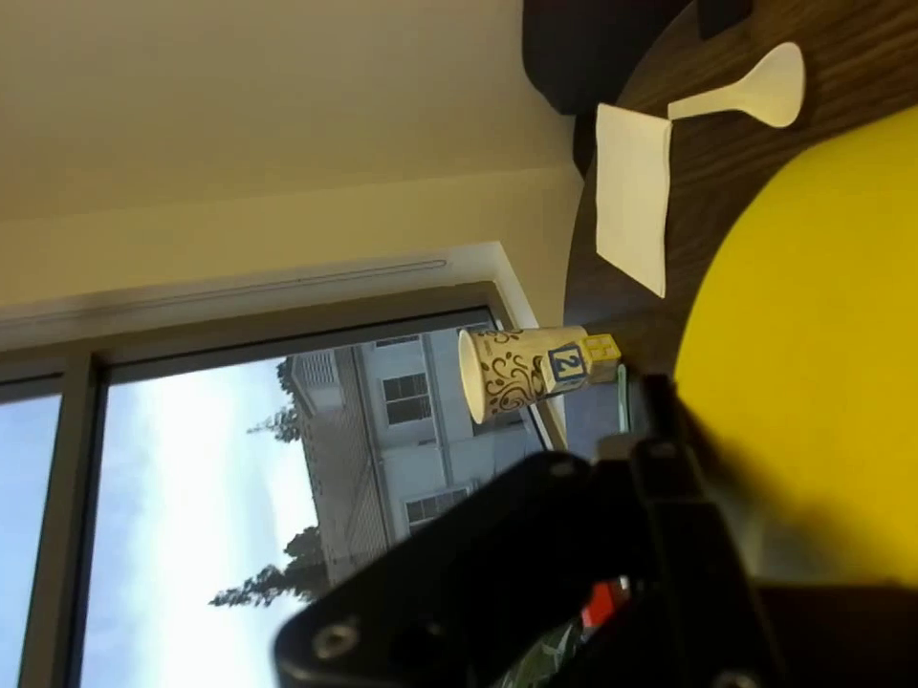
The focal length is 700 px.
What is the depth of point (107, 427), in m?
1.499
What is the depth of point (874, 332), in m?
0.111
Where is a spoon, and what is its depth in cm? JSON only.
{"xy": [766, 94], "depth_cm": 34.8}
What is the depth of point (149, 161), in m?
1.533
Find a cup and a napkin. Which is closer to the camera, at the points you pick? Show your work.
Cup: pixel (523, 366), depth ≈ 62.4 cm
Napkin: pixel (634, 135), depth ≈ 50.9 cm
Depths: 50.9 < 62.4
Closer: napkin
